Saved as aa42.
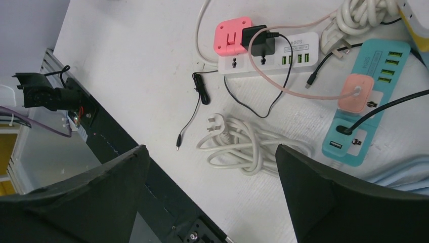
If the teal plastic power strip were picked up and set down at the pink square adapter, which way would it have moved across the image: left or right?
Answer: left
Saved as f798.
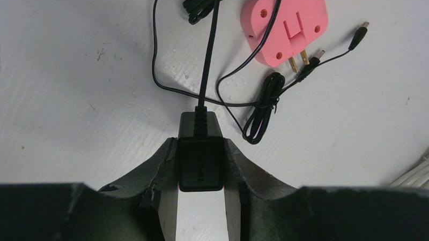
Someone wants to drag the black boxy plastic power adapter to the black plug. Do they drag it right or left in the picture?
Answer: right
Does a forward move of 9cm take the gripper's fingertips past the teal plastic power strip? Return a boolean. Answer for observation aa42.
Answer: false
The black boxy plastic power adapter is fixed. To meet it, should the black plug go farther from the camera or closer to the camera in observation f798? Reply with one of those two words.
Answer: closer
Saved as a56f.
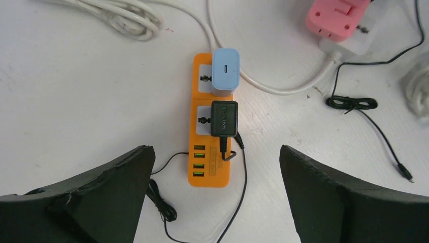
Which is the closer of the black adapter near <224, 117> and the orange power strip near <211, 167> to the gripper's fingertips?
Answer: the black adapter
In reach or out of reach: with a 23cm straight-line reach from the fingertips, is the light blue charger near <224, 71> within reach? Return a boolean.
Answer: true
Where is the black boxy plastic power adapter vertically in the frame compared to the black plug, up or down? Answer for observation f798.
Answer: down
